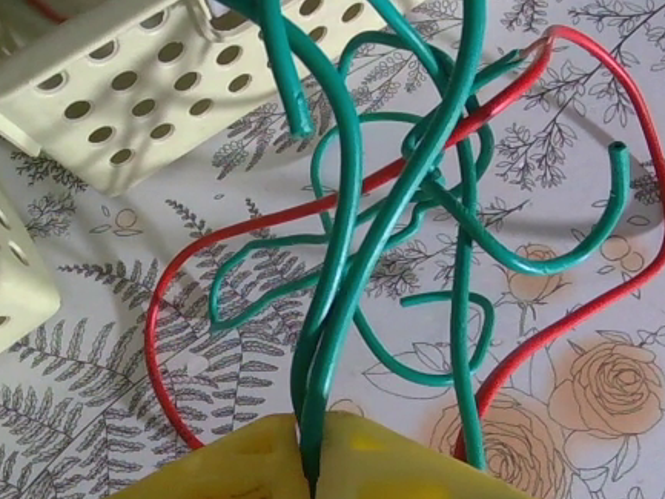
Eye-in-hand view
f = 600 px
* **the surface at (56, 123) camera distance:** 15.3 cm
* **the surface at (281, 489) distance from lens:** 7.0 cm
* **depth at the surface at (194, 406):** 18.4 cm
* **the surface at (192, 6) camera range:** 14.4 cm
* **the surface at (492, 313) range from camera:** 18.3 cm
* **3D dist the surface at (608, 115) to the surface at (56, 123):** 17.2 cm
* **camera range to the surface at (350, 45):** 20.0 cm
